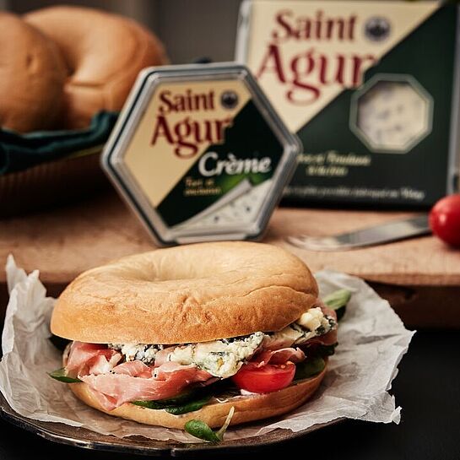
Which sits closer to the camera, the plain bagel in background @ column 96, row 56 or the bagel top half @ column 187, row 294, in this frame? the bagel top half
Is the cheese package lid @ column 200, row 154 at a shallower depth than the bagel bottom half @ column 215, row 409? no
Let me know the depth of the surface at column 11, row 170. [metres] about 0.732 m
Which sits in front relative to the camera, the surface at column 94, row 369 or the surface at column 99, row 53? the surface at column 94, row 369
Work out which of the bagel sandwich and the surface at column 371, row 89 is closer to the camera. the bagel sandwich
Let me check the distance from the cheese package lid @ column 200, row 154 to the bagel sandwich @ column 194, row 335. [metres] about 0.198 m
